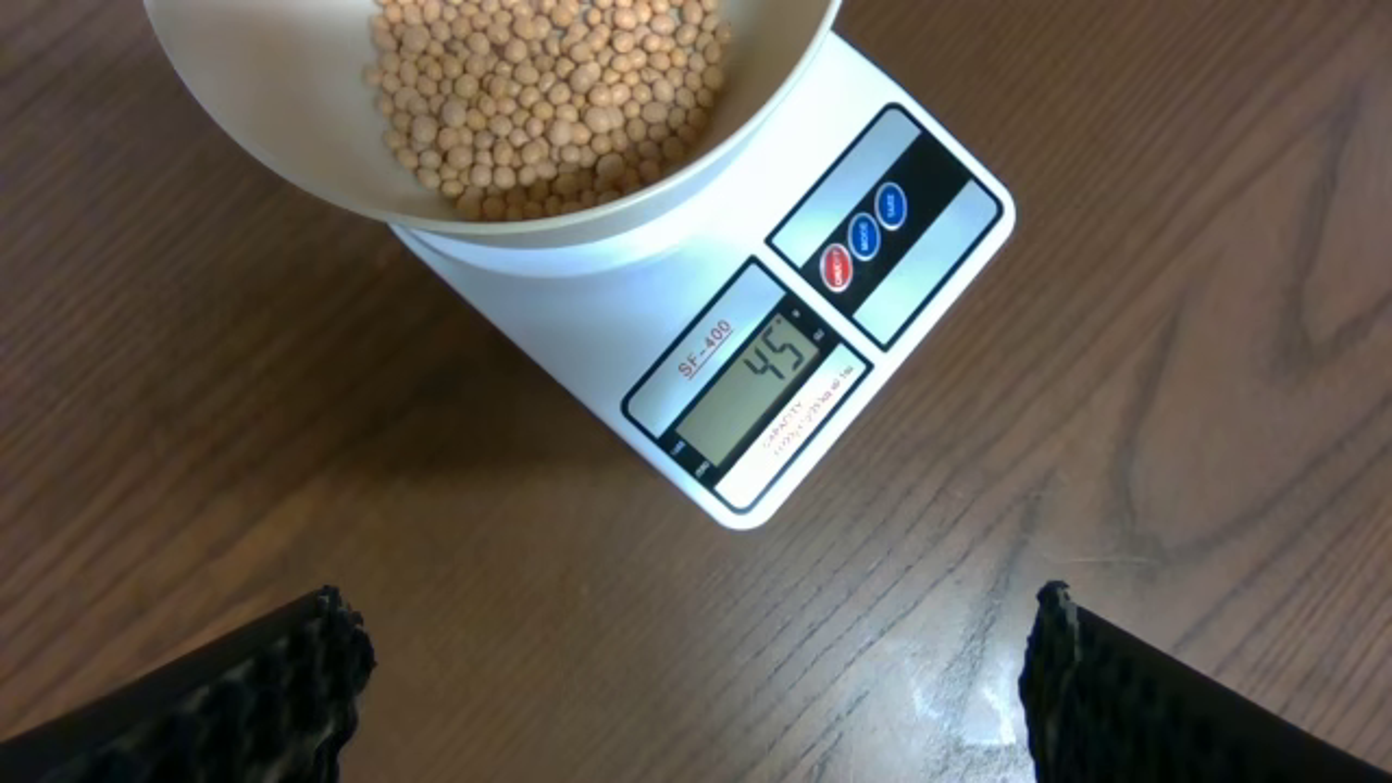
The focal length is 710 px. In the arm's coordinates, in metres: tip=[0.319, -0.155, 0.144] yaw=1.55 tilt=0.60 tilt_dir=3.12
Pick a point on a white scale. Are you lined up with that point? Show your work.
White scale: pixel (727, 346)
Going straight down, the gripper lands at: (699, 550)
Offset right in the image ~ 0.009 m
Offset up in the image ~ 0.068 m
Image right, in the arm's axes = (cos(yaw), sin(yaw)) = (cos(1.55), sin(1.55)) = (0.021, 1.000)
Image up, in the arm's axes = (-sin(yaw), cos(yaw)) = (-1.000, 0.021)
Move = offset right * image right + offset up * image up = 0.009 * (0.021, 1.000) + 0.068 * (-1.000, 0.021) = (-0.068, 0.010) m
New position = tip + move = (0.319, -0.155) + (-0.068, 0.010) = (0.251, -0.145) m
Distance to move = sqrt((-0.068)**2 + 0.010**2) = 0.069 m
Lined up (within 0.02 m)? 0.069 >= 0.02, so no
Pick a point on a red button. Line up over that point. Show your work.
Red button: pixel (838, 270)
Going straight down, the gripper lands at: (699, 550)
Offset right in the image ~ 0.046 m
Offset up in the image ~ 0.095 m
Image right, in the arm's axes = (cos(yaw), sin(yaw)) = (cos(1.55), sin(1.55)) = (0.021, 1.000)
Image up, in the arm's axes = (-sin(yaw), cos(yaw)) = (-1.000, 0.021)
Move = offset right * image right + offset up * image up = 0.046 * (0.021, 1.000) + 0.095 * (-1.000, 0.021) = (-0.094, 0.048) m
New position = tip + move = (0.319, -0.155) + (-0.094, 0.048) = (0.225, -0.107) m
Distance to move = sqrt((-0.094)**2 + 0.048**2) = 0.106 m
Lined up to begin with (within 0.02 m)? 0.106 >= 0.02, so no
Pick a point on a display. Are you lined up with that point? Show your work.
Display: pixel (775, 359)
Going straight down, the gripper lands at: (699, 550)
Offset right in the image ~ 0.025 m
Offset up in the image ~ 0.065 m
Image right, in the arm's axes = (cos(yaw), sin(yaw)) = (cos(1.55), sin(1.55)) = (0.021, 1.000)
Image up, in the arm's axes = (-sin(yaw), cos(yaw)) = (-1.000, 0.021)
Move = offset right * image right + offset up * image up = 0.025 * (0.021, 1.000) + 0.065 * (-1.000, 0.021) = (-0.064, 0.026) m
New position = tip + move = (0.319, -0.155) + (-0.064, 0.026) = (0.255, -0.129) m
Distance to move = sqrt((-0.064)**2 + 0.026**2) = 0.069 m
Lined up (within 0.02 m)? 0.069 >= 0.02, so no
